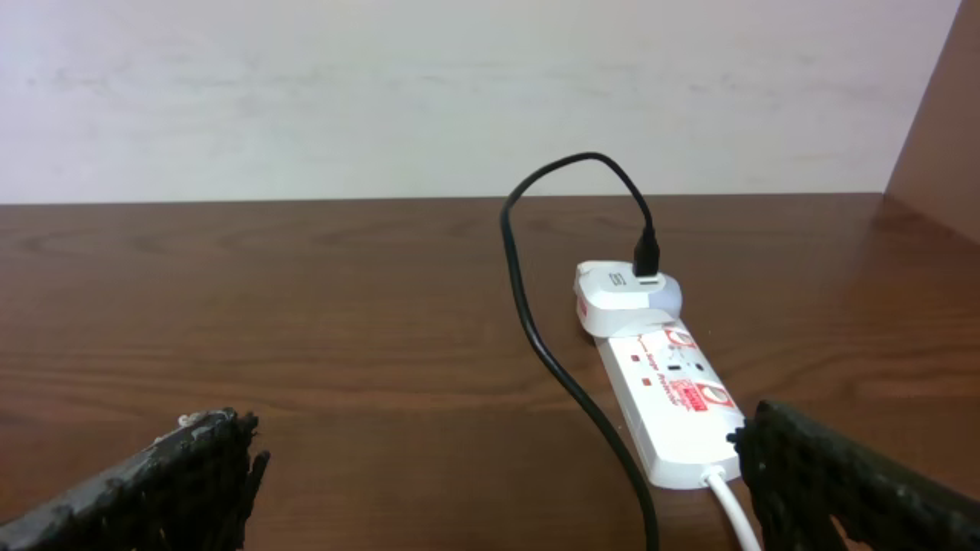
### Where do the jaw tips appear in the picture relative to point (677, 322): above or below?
The jaw tips appear below point (677, 322) in the picture.

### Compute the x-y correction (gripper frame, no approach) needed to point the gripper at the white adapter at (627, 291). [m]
The gripper should go 0.096 metres to the right and 0.082 metres down.

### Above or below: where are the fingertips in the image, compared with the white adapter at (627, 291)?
In the image, the fingertips are below the white adapter at (627, 291).

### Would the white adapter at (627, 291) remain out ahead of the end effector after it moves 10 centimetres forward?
Yes.

